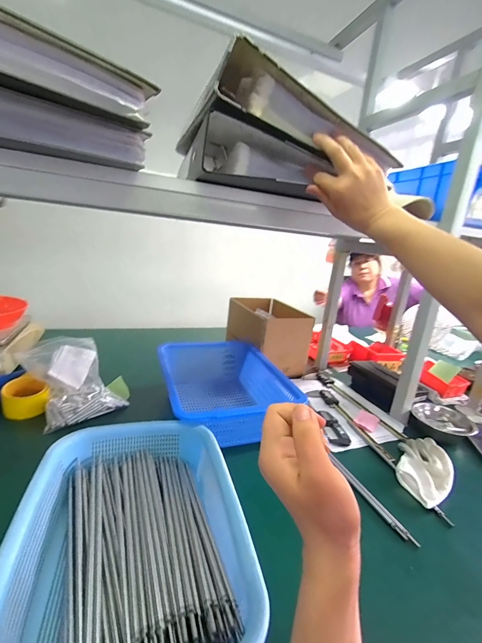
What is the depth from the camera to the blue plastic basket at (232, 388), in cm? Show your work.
Edges: (168, 396), (306, 397)
Real size across the line of sight ≈ 32.3 cm
Size in the image = √((306 − 168)² + (397 − 396)²) = 138 px
Focal length ≈ 310 px
Depth = focal length × real size ÷ size in the image = 310 × 32.3 ÷ 138 = 72.6 cm
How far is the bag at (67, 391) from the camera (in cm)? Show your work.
Edges: (58, 336), (86, 420)
Real size across the line of sight ≈ 20.6 cm
Size in the image = √((86 − 58)² + (420 − 336)²) = 89 px
Depth = focal length × real size ÷ size in the image = 310 × 20.6 ÷ 89 = 71.8 cm
